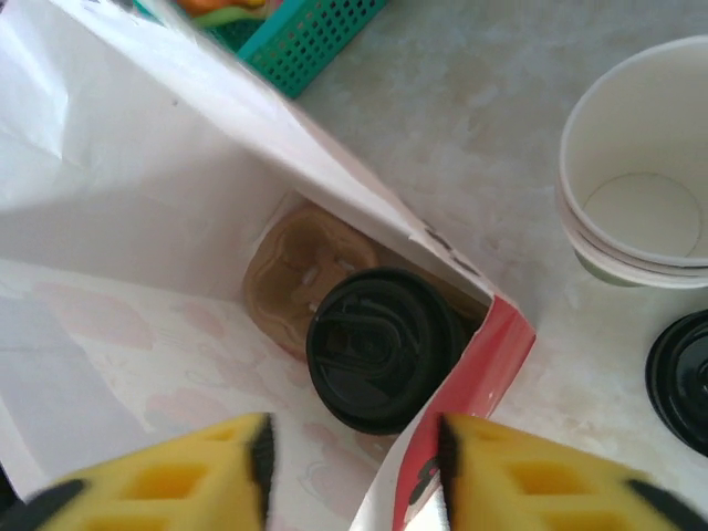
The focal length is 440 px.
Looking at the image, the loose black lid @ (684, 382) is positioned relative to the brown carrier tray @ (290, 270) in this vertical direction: down.
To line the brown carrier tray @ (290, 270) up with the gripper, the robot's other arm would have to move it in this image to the right.
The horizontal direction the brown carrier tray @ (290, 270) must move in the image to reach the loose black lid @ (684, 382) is right.
